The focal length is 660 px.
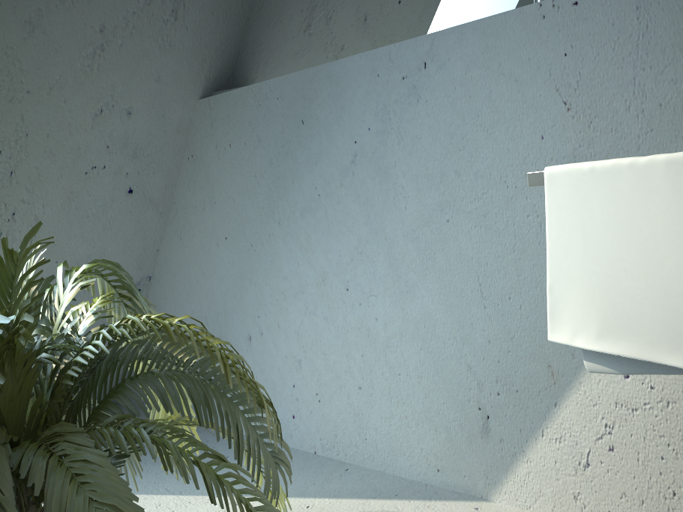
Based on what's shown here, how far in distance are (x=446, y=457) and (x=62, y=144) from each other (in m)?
1.47

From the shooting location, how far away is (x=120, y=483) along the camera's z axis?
1.02m

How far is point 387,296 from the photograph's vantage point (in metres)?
1.89

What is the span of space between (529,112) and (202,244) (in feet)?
4.41

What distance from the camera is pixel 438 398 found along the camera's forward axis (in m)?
1.84

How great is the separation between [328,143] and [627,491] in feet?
3.87

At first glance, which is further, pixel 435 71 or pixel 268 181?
pixel 268 181

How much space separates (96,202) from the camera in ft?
7.40

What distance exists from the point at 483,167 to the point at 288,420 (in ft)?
3.78

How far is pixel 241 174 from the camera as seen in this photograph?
7.27 feet

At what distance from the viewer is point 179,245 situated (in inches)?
99.6

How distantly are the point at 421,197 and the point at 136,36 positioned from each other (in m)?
1.00

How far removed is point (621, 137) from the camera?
1.39m

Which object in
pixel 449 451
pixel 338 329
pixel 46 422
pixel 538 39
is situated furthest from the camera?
pixel 338 329

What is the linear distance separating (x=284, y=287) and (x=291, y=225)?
0.21 metres

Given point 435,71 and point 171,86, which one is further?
point 171,86

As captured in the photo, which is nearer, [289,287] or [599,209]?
[599,209]

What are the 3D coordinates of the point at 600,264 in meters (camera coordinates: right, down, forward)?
(0.49, 0.02, 1.26)

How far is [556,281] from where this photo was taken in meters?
1.33

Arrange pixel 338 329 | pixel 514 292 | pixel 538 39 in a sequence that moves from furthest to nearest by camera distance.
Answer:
pixel 338 329, pixel 514 292, pixel 538 39

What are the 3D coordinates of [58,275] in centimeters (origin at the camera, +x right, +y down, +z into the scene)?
(-60, 4, 140)

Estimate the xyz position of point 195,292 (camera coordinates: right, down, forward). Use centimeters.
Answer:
(-55, 14, 251)

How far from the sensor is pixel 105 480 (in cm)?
101
